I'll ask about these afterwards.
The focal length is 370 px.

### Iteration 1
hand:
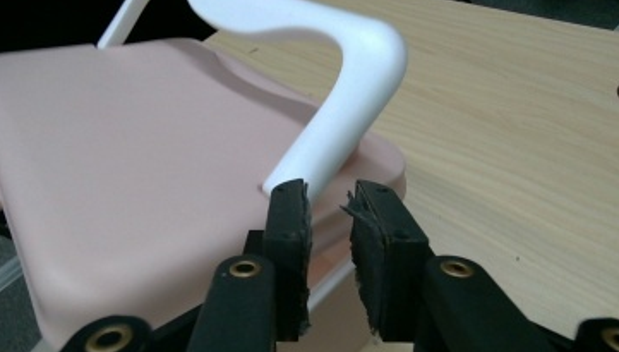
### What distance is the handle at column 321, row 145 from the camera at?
~5.0 in

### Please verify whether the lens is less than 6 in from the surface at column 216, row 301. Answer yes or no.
yes

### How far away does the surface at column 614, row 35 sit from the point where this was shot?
~16.4 in

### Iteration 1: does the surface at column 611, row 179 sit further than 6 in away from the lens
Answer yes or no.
yes


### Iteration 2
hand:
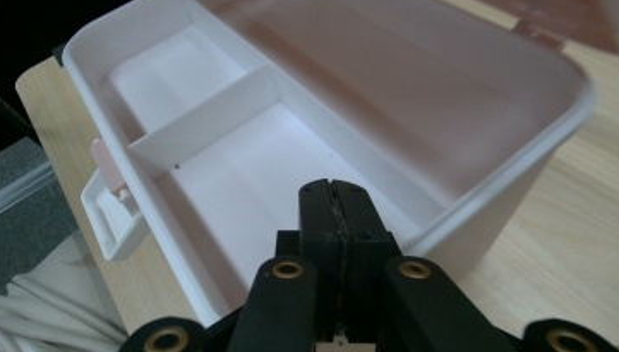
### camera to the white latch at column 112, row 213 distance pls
~6.8 in


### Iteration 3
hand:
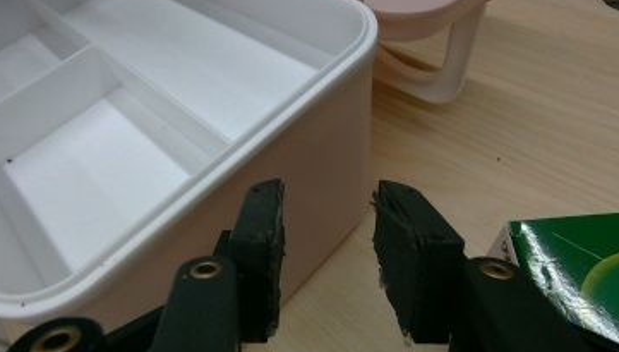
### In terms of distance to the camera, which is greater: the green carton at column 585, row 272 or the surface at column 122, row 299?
the green carton at column 585, row 272

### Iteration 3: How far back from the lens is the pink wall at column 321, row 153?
~6.0 in

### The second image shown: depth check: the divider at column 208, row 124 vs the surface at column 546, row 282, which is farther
the surface at column 546, row 282


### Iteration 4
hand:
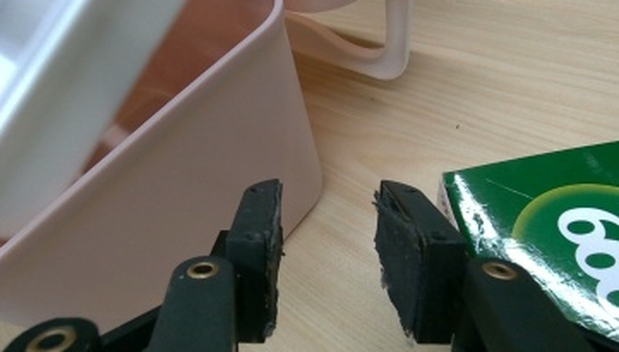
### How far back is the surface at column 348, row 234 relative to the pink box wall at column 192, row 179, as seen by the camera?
~3.2 in

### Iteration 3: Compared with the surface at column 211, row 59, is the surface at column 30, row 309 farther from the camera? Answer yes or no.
no

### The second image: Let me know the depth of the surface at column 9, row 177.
~47.6 in

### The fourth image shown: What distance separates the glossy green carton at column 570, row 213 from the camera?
~4.9 in

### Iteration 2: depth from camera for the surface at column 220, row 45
~8.6 in

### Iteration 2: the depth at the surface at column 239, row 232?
~5.9 in

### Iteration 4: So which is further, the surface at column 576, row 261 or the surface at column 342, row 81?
the surface at column 342, row 81

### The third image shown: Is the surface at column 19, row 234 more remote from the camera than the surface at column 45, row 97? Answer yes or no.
no

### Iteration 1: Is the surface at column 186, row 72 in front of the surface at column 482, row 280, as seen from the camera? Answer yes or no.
no

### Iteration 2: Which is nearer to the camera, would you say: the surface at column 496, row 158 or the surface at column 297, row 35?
the surface at column 496, row 158

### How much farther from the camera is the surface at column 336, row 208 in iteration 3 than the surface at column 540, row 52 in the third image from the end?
1.9 in

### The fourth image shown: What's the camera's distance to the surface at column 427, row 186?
~9.0 in

